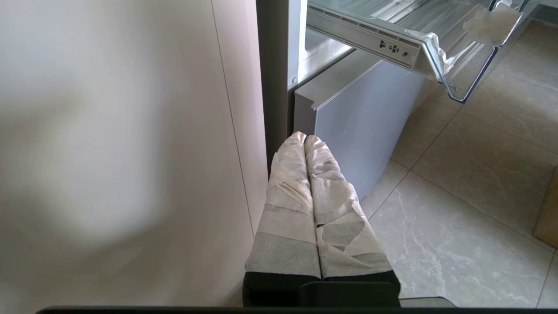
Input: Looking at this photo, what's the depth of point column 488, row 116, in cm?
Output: Looks like 152.4 cm.
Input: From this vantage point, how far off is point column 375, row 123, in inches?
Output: 28.0 in from the camera.
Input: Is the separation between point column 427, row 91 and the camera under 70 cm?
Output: no
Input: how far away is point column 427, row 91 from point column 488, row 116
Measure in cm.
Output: Approximately 42.8 cm.
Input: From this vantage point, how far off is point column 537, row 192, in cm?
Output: Roughly 123.2 cm from the viewpoint.
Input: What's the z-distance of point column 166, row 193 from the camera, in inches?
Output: Around 14.7 in.
